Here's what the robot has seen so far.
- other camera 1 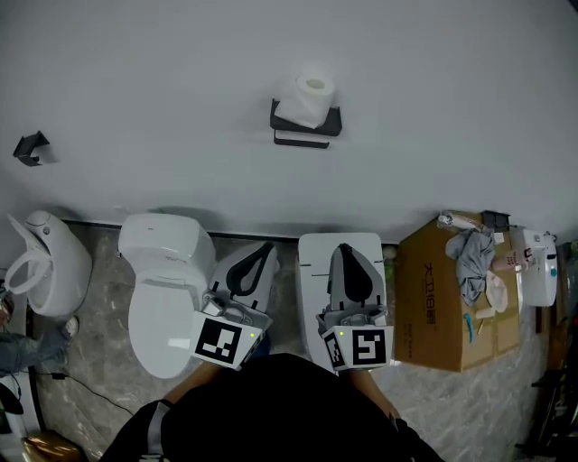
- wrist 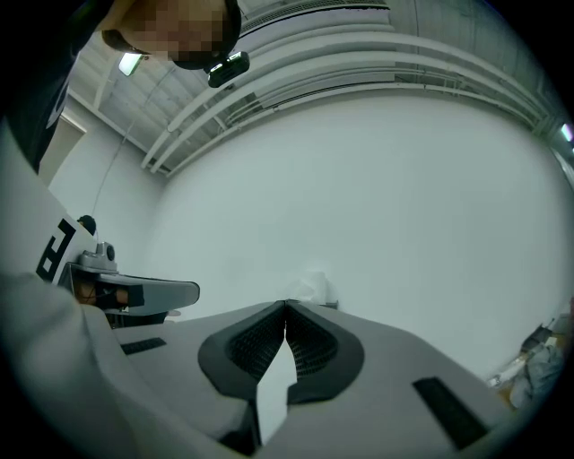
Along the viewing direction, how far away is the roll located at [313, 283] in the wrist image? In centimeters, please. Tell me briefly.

I'd estimate 39.0 centimeters.

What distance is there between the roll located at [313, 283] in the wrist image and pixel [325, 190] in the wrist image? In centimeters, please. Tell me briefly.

About 37.8 centimeters apart.

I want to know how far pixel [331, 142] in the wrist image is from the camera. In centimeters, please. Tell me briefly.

64.5 centimeters.

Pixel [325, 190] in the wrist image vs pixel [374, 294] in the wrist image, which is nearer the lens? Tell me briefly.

The nearer one is pixel [374, 294] in the wrist image.

